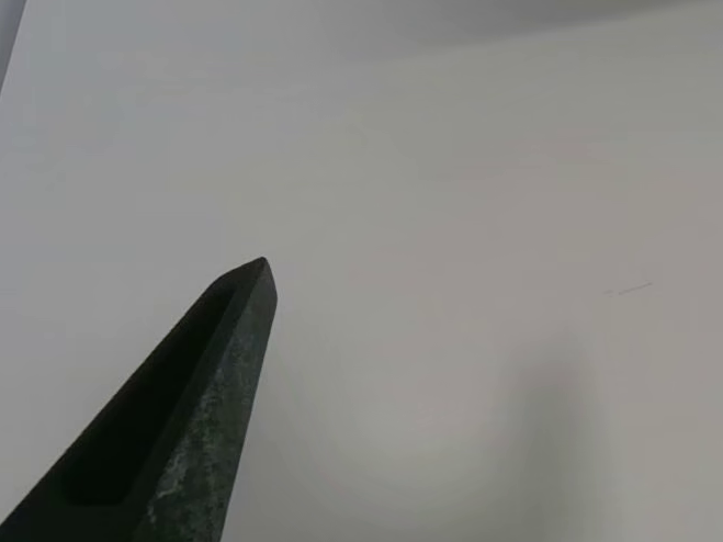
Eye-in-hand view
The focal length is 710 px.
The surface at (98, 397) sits 28.0 centimetres from the camera.
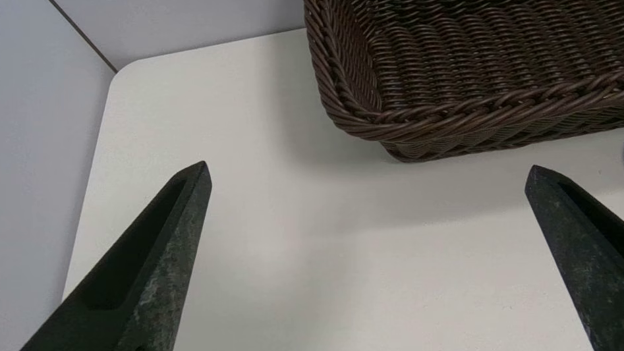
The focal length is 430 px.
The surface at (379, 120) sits 22.1 centimetres from the camera.
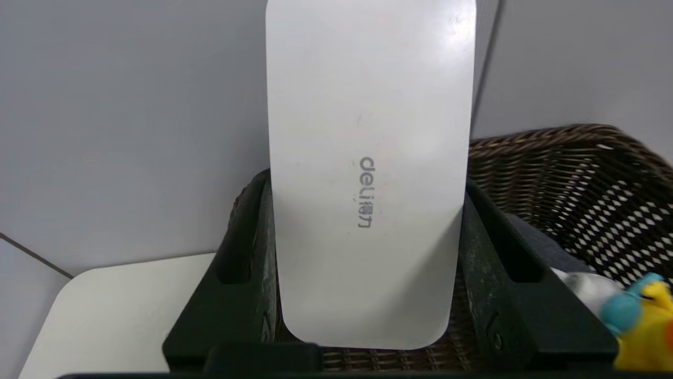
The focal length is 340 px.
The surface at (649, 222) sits 23.4 centimetres from the camera.
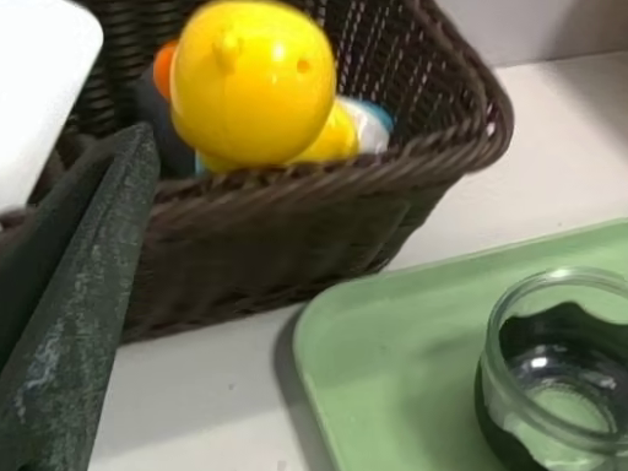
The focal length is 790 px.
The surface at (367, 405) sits 31.4 centimetres from the camera.
